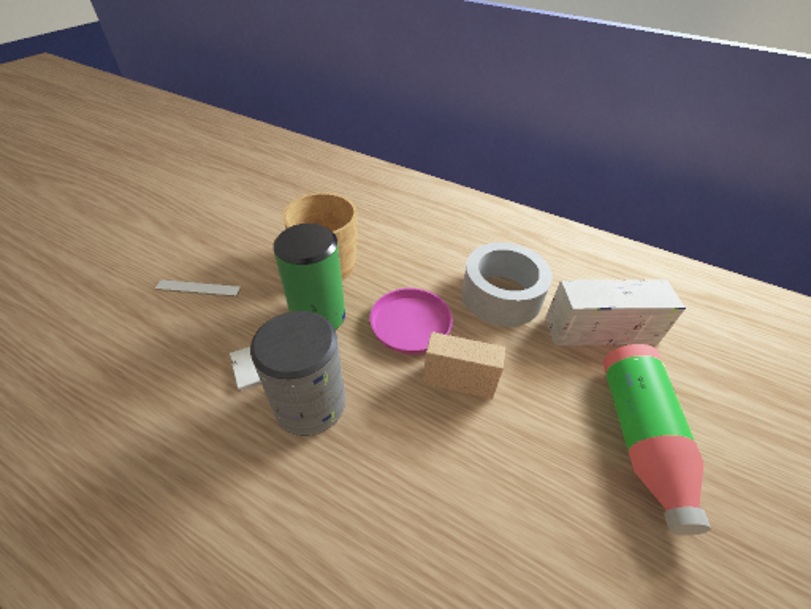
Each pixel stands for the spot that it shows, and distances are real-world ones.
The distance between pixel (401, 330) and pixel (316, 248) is 149 mm.
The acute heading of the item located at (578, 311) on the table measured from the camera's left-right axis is 2°.
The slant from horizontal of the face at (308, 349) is 0°.
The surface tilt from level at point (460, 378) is 90°.
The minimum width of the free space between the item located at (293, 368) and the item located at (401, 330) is 67 mm.
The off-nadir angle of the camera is 43°.
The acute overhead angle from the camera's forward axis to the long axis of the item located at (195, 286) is 87°.
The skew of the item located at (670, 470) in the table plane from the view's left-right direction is 86°.
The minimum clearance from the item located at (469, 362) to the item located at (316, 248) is 116 mm.
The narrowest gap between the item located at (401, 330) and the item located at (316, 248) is 32 mm.
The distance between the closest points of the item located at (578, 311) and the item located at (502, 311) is 9 mm.
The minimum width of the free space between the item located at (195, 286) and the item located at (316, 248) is 82 mm.
